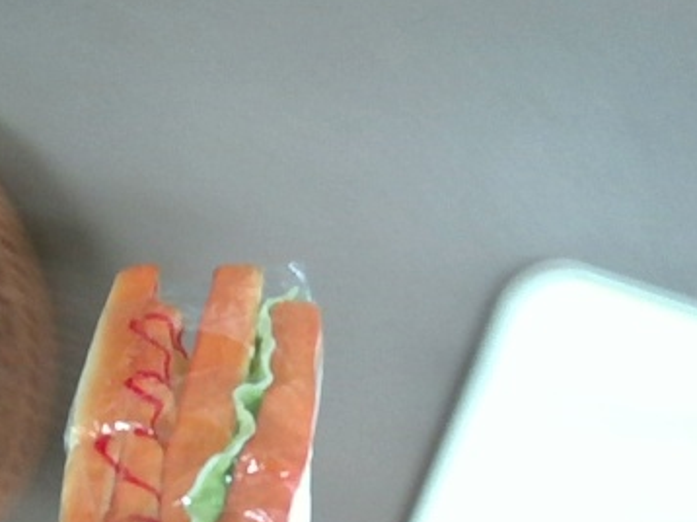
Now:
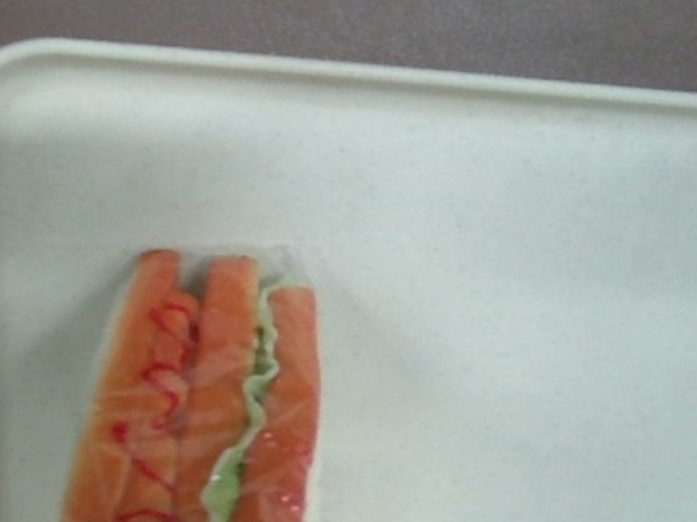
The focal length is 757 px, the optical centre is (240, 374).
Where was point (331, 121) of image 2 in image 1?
[676, 314]
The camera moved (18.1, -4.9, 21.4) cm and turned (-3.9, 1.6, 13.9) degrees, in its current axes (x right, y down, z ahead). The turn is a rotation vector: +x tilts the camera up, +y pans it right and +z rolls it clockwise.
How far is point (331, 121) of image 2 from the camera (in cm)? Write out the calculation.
Match in image 1: (676, 314)
Lens distortion: small
Corrected for the turn = (676, 314) rotated by (3.9, -1.6, -13.9) degrees = (620, 163)
Disparity in x = 620 - 331 = 289 px
Pixels from centre = 620 - 240 = 380 px
Depth = (focal length × move right - pixels from centre × move ahead) / disparity = (757 × 18.1 - 380 × 21.4) / 289 = (13701.7 - 8132) / 289 = 5569.7 / 289 = 19.3 cm
